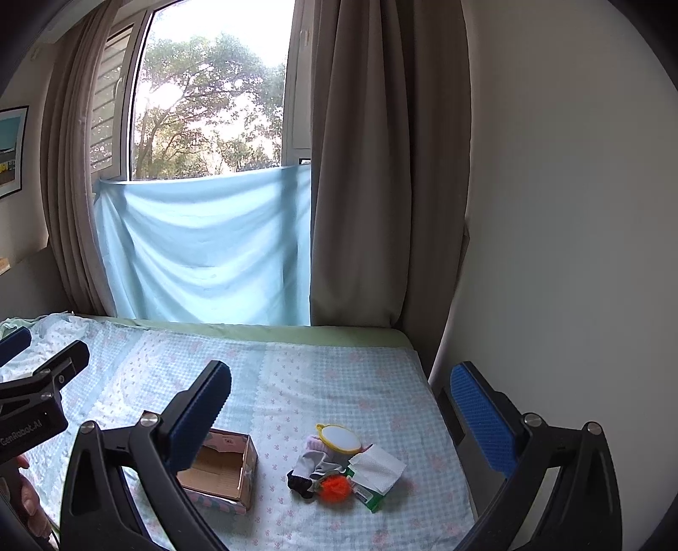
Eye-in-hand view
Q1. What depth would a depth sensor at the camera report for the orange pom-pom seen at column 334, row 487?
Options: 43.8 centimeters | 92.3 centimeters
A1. 43.8 centimeters

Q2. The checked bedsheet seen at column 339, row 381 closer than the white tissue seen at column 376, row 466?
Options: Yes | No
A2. No

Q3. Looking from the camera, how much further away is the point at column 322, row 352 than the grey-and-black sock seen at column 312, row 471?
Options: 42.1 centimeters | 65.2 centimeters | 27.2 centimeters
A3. 42.1 centimeters

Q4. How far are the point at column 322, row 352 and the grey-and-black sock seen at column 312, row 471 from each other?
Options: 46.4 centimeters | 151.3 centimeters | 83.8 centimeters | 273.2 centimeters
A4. 46.4 centimeters

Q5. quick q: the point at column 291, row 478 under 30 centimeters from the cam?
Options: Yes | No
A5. No

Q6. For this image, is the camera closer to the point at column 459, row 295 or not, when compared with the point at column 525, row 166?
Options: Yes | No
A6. No

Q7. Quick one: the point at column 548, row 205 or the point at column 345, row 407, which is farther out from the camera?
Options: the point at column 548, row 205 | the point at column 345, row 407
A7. the point at column 345, row 407

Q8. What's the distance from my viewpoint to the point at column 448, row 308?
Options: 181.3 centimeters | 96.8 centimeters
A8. 96.8 centimeters

